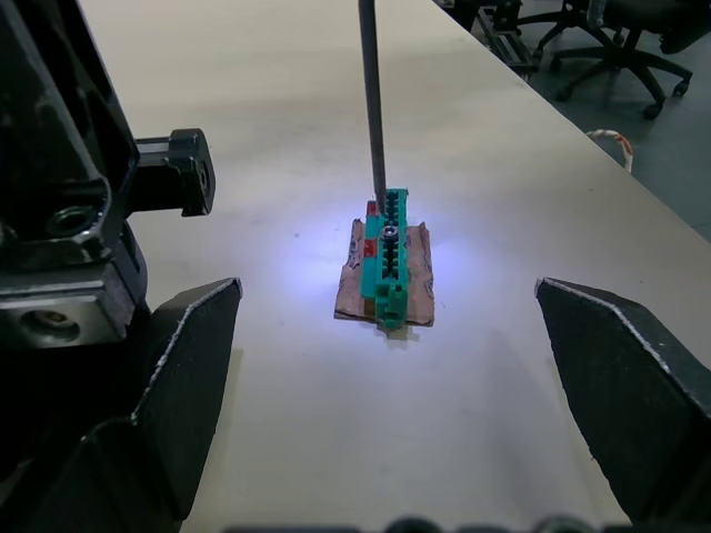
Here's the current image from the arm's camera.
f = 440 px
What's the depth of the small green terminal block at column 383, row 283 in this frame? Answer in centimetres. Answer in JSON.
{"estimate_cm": 12}
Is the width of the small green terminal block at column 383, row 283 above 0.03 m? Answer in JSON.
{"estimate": false}
